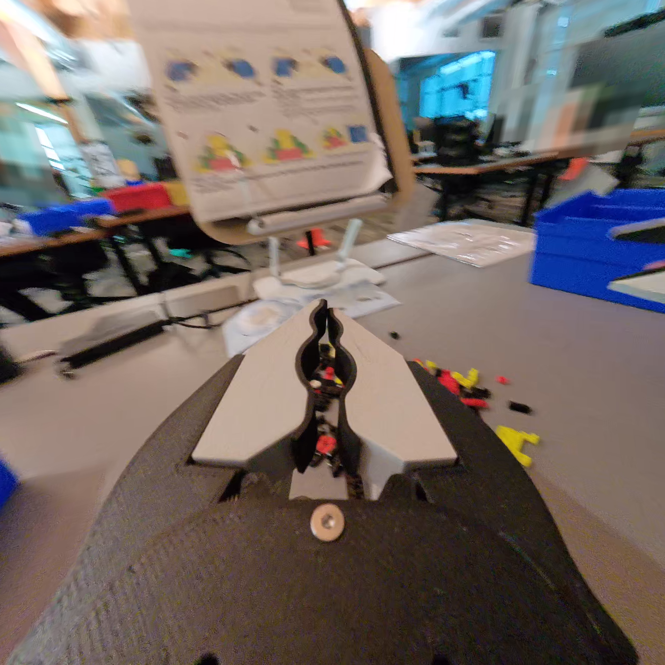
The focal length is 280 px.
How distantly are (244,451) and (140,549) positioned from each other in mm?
23

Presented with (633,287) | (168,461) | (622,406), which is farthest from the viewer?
(622,406)

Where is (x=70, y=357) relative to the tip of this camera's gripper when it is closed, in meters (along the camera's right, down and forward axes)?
(-0.354, 0.048, 0.224)

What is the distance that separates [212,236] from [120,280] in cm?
331.3

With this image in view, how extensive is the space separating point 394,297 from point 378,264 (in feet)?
0.531

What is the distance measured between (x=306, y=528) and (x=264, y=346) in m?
0.062

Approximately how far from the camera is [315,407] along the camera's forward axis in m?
0.269

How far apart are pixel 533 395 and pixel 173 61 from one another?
21.60 inches

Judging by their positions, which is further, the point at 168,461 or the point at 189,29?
the point at 189,29

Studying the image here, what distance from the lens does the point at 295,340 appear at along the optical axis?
0.342ft

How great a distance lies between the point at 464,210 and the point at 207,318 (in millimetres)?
3353

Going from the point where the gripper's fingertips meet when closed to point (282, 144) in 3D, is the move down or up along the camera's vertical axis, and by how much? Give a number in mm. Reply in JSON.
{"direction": "up", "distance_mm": 240}

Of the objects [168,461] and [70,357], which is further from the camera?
[70,357]

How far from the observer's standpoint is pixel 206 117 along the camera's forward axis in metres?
0.350

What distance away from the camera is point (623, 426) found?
0.725 ft

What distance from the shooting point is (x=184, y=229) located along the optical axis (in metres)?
1.625

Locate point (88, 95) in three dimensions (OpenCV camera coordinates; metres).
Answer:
(-3.941, -3.829, 4.513)

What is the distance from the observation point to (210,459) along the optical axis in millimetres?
64

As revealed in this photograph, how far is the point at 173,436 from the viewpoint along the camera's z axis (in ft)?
0.227

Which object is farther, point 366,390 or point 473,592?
point 366,390

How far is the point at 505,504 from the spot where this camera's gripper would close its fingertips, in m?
0.113

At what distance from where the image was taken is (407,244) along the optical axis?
2.225 ft

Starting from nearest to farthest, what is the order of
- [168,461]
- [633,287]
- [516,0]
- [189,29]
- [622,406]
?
[168,461] < [633,287] < [622,406] < [189,29] < [516,0]

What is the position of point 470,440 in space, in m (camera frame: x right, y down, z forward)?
(0.034, 0.027, 0.069)

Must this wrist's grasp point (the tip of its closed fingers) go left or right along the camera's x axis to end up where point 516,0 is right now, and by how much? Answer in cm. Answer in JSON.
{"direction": "right", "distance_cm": 315.7}

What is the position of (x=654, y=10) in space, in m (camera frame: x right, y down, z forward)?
(4.592, -4.587, 3.980)

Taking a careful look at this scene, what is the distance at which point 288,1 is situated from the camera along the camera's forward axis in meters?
0.389
